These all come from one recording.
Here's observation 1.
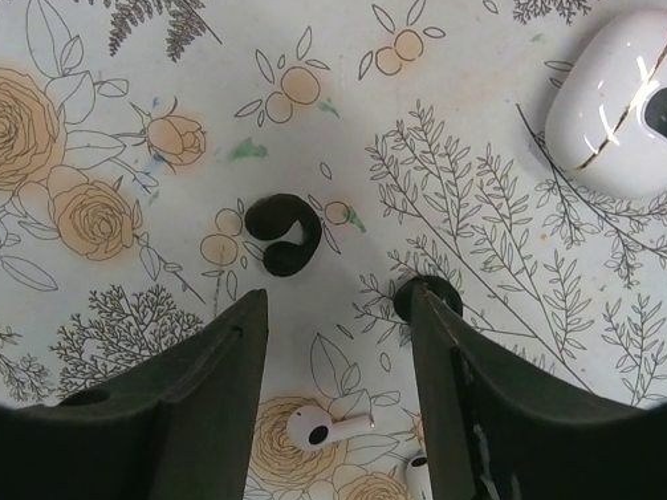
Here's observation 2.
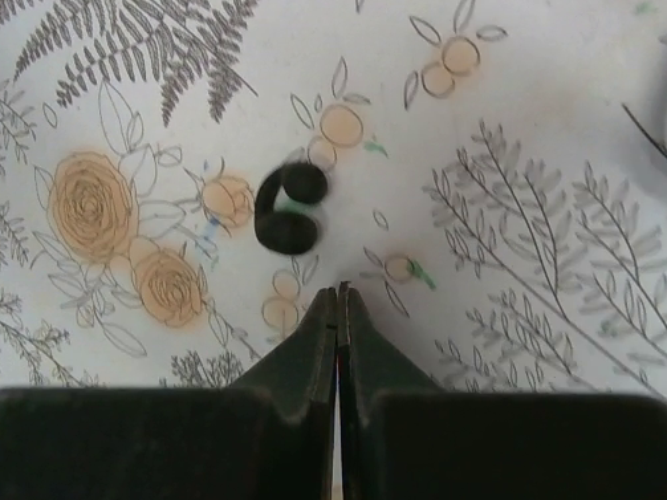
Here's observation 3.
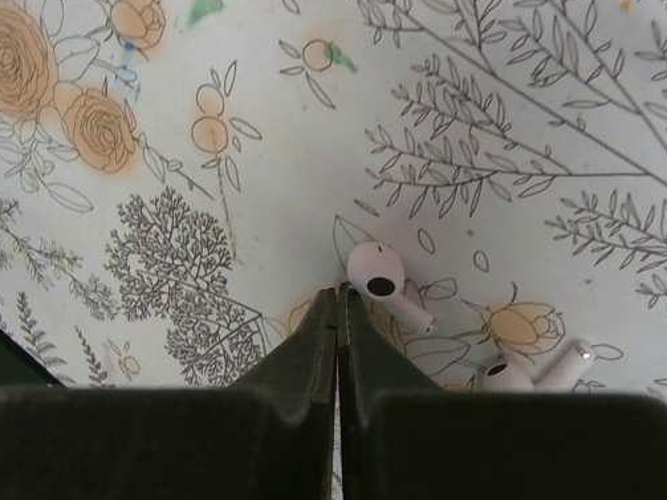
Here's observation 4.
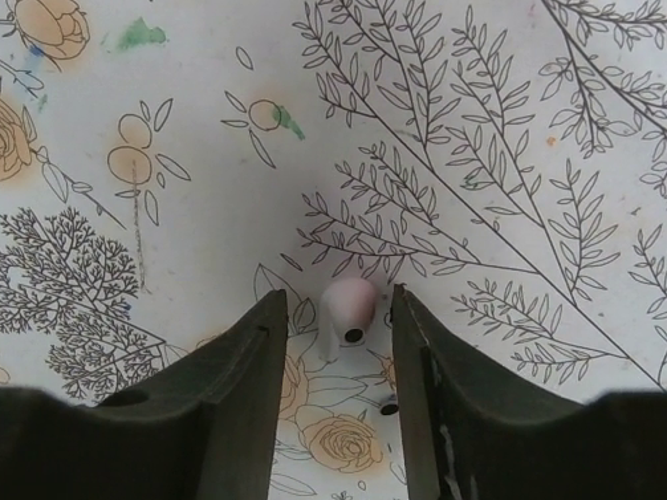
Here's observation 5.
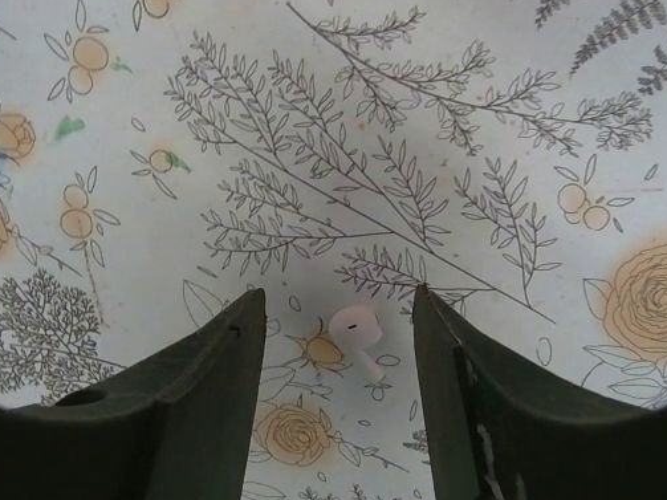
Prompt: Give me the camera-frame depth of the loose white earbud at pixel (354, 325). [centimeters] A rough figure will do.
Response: Around 19cm

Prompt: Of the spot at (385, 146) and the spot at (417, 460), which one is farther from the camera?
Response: The spot at (417, 460)

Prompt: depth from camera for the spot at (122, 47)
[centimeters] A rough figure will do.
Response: Around 18cm

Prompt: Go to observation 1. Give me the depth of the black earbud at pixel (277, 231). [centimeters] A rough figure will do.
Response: Around 17cm

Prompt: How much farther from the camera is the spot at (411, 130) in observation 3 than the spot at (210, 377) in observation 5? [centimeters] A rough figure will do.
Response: 4cm

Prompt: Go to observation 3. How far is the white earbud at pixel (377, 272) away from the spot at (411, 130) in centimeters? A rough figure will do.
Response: Around 4cm

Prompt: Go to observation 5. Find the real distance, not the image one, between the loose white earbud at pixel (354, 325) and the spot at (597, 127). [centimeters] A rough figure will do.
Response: Around 10cm

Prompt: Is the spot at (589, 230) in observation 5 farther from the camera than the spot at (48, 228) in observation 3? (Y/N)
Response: N

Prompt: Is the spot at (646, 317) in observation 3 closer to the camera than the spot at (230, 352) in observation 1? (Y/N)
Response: N

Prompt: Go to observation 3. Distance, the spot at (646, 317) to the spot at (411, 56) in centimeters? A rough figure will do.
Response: Around 9cm

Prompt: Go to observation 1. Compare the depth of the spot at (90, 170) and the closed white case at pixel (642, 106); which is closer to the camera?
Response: The closed white case at pixel (642, 106)

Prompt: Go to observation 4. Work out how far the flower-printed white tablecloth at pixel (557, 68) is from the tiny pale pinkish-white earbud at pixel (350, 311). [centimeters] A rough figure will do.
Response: Around 8cm

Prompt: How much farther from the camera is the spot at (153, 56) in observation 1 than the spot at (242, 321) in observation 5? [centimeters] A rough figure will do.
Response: 5cm

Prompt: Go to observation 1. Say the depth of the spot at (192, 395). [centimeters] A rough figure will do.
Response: Around 8cm

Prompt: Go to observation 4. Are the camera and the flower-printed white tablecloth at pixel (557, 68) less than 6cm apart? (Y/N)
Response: N

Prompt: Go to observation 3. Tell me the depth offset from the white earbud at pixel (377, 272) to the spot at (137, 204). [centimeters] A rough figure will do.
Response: Around 3cm

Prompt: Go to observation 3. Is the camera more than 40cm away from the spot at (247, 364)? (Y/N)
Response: N

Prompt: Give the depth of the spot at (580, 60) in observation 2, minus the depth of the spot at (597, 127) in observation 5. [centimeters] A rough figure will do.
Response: -4cm

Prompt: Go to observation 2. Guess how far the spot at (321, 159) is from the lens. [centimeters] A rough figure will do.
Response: Around 15cm

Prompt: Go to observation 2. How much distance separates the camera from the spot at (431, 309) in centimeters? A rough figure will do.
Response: Around 15cm

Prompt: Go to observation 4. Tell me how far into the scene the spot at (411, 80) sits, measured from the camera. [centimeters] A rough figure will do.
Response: Around 12cm

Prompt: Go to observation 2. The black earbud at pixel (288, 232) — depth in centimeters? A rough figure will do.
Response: Around 15cm

